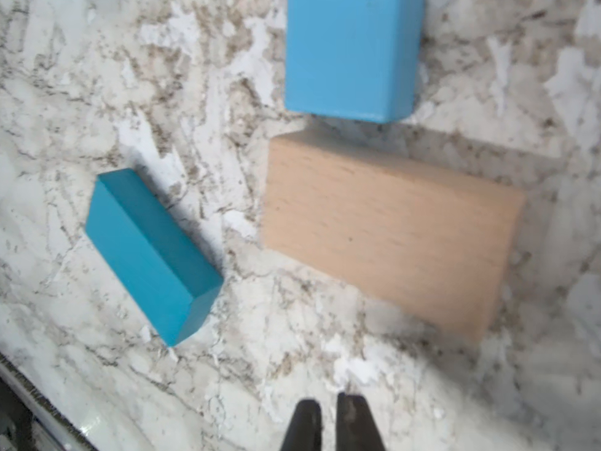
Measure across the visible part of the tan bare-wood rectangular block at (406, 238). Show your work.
Physical span ≈ 5.9 cm
Edges: (265, 197), (505, 267)
Span in pixels = √((505 - 265)² + (267 - 197)²) = 250 px
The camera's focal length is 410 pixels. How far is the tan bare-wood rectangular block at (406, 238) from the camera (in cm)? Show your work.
Depth = focal length × physical span / span in pixels = 410 × 5.9 / 250 = 9.7 cm
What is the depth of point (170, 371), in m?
0.181
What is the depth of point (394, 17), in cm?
8.2
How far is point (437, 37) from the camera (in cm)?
9.2
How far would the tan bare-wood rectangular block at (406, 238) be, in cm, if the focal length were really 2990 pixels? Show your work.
Depth = focal length × physical span / span in pixels = 2990 × 5.9 / 250 = 70.6 cm
